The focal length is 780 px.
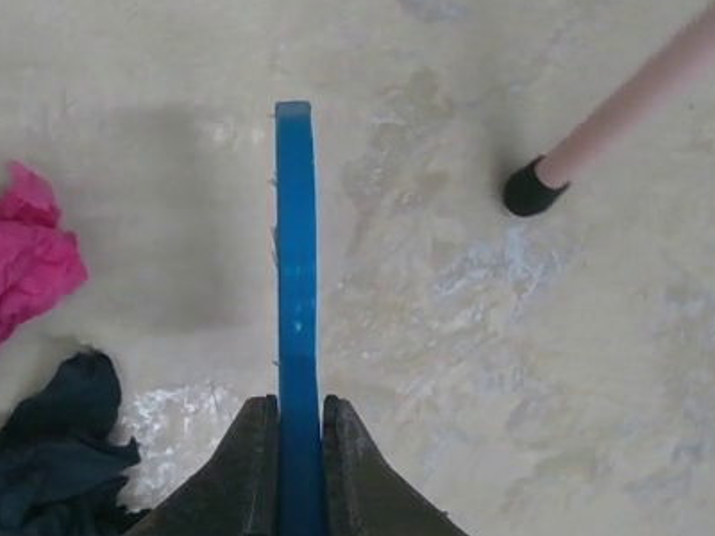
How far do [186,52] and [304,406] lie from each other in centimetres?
16.7

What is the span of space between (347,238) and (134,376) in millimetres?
94

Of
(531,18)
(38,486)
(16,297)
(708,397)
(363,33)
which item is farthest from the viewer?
(708,397)

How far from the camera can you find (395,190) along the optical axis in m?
0.306

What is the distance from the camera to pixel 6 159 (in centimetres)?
23.5

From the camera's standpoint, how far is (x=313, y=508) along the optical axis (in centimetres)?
9.5

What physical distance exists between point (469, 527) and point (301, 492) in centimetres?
28.1

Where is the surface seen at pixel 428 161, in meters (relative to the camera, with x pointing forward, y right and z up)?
(0.311, 0.027, 0.041)

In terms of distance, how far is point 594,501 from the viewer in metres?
0.398

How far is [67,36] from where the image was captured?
23.8 cm

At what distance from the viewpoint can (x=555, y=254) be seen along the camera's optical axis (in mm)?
353

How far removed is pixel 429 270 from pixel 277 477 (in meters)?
0.224

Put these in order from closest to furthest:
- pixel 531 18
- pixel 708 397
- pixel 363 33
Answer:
pixel 363 33 → pixel 531 18 → pixel 708 397

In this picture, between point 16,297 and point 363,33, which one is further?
point 363,33

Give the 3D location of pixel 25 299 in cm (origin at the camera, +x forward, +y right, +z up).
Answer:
(21.3, -9.4, -0.9)

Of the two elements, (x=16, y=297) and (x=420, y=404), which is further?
(x=420, y=404)

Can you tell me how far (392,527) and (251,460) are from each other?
0.094 ft

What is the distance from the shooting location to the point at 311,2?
0.904 ft

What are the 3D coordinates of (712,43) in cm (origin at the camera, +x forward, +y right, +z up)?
(23.0, 10.0, 6.3)

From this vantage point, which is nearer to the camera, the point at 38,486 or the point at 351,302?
the point at 38,486

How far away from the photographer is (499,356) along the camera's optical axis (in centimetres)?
34.8

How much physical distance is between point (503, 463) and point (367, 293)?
11.6cm

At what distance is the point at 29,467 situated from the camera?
238 millimetres
